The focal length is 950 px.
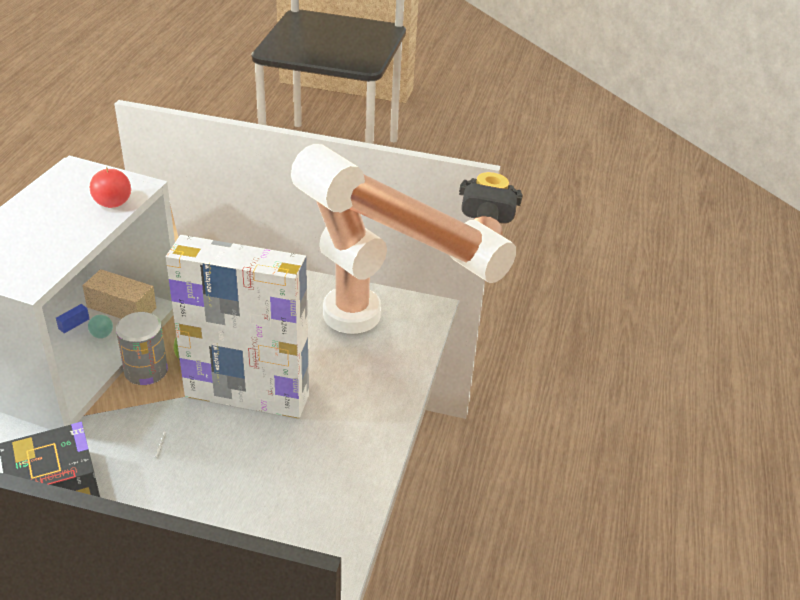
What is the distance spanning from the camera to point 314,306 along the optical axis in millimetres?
1822

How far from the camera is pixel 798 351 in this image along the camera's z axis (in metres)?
2.785

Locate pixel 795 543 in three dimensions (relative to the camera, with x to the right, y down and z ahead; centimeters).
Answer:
(93.7, 57.7, 225.2)

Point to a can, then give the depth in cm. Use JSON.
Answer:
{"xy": [142, 348], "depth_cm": 158.0}

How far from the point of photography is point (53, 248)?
1473 mm

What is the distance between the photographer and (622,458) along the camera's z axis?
243.3cm

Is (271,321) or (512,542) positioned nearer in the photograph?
(271,321)

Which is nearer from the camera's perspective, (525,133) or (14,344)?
(14,344)

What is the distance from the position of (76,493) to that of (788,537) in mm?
1771

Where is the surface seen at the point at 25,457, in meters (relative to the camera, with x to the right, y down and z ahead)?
(-0.557, 0.234, 1.414)

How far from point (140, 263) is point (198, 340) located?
12.15 inches

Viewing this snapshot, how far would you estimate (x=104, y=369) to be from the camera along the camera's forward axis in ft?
5.383

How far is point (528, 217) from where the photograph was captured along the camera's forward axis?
325.8 centimetres

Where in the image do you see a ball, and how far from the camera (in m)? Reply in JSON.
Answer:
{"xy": [100, 326], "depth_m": 1.673}

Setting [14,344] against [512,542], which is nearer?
[14,344]

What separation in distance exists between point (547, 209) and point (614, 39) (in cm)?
102.8

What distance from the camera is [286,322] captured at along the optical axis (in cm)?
146.2

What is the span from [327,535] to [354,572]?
0.076m

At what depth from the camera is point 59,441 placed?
144.1 cm
